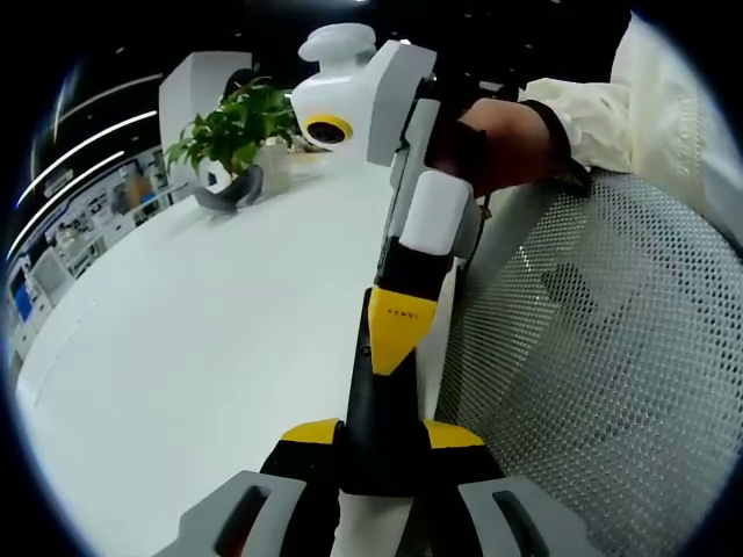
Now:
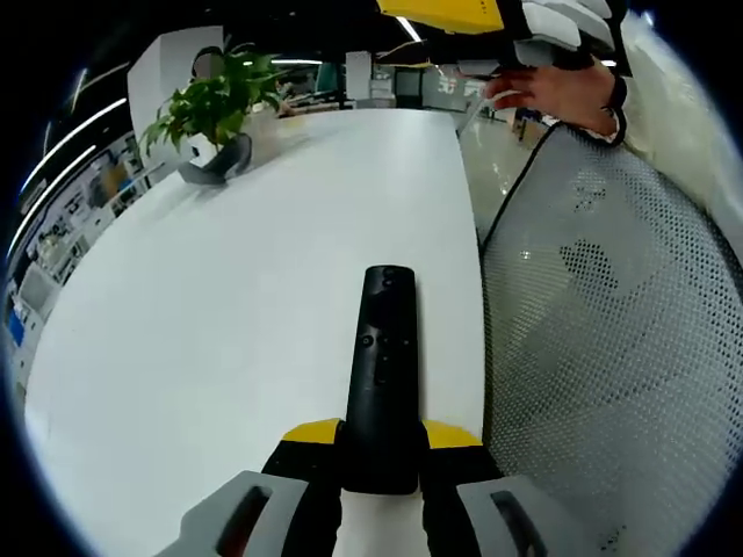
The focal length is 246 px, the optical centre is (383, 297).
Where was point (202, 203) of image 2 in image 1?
[213, 227]
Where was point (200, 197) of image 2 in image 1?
[212, 221]
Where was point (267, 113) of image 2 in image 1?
[280, 147]
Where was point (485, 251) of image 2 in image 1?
[466, 282]
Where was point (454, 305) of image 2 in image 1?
hidden
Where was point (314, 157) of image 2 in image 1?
[320, 193]
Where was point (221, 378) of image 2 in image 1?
[196, 381]
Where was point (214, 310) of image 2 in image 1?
[203, 322]
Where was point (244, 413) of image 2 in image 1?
[209, 414]
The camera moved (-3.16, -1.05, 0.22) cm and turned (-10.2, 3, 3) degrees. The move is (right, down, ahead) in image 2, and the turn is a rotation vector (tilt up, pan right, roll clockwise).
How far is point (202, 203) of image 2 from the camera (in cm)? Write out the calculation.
In image 1: (213, 227)
Lens distortion: too large to triangulate
Estimated depth ≈ 33.3 cm
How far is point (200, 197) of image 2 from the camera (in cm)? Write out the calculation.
In image 1: (212, 221)
Lens distortion: too large to triangulate
Estimated depth ≈ 35.7 cm
